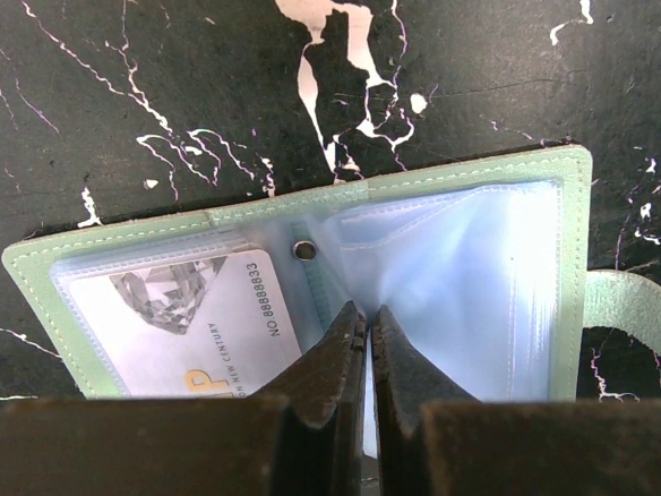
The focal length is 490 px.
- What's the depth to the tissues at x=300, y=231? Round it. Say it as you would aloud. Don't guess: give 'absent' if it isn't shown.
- absent
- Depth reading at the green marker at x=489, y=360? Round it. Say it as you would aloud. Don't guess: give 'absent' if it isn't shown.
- absent
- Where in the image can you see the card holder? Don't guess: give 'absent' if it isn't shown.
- x=576, y=240
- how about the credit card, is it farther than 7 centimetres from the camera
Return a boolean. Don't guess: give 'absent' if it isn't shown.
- True
